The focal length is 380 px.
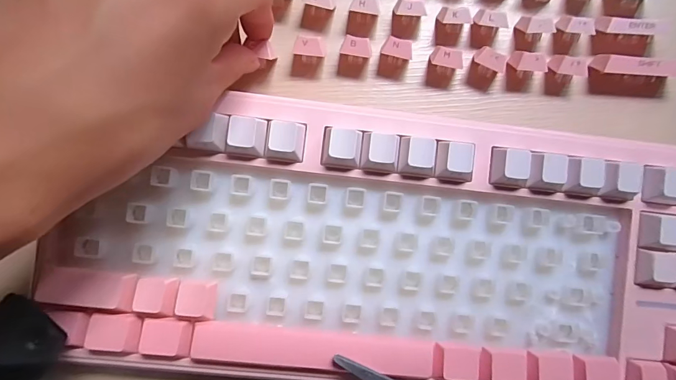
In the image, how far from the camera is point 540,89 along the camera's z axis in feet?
0.729

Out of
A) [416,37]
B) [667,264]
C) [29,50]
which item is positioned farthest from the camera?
[416,37]

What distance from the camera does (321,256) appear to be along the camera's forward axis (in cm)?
19.1

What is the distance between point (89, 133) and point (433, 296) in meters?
0.161

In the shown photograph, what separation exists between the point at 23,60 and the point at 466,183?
0.172m

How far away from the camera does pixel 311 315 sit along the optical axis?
0.612 ft

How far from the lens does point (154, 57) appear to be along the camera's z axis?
4.92 inches

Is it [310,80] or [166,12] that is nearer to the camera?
[166,12]

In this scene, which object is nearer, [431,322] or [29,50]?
[29,50]

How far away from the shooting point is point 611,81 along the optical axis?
218 millimetres

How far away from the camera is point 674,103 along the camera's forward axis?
222 mm

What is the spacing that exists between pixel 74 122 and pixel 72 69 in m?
0.015

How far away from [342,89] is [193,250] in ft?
0.393

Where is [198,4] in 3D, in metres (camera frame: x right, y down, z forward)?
(-0.046, -0.062, 0.130)

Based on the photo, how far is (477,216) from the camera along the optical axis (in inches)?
7.50

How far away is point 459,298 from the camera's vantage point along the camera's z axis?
0.622 ft

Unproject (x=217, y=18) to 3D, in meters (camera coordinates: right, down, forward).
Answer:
(-0.042, -0.060, 0.135)

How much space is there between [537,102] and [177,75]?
0.644 ft

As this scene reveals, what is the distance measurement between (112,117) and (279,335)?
0.399 ft

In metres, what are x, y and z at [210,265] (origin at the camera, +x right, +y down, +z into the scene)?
(-0.063, 0.038, 0.190)

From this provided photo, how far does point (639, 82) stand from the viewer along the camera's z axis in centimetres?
21.5

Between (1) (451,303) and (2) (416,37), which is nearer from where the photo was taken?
(1) (451,303)

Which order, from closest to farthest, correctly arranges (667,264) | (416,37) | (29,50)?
(29,50), (667,264), (416,37)
